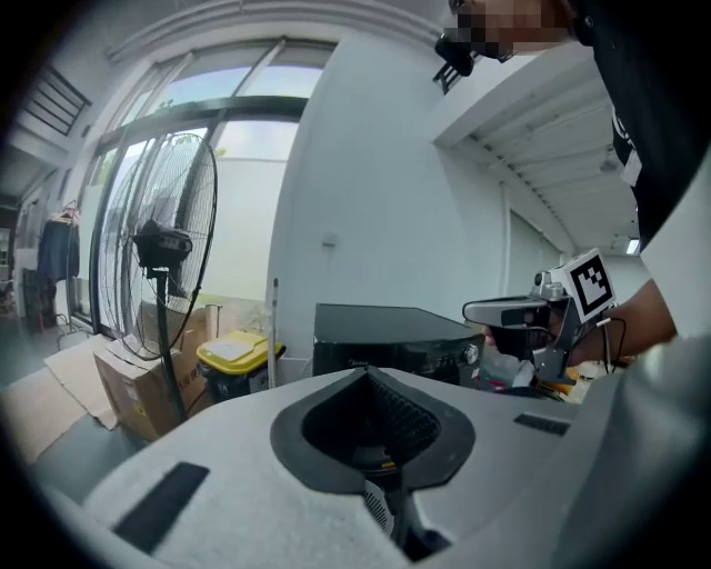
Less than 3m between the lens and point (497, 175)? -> yep
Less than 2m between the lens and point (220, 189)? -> yep
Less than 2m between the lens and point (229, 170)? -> yep
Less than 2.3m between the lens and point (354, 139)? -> yep
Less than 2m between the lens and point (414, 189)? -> yep
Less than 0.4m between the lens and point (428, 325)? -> nope
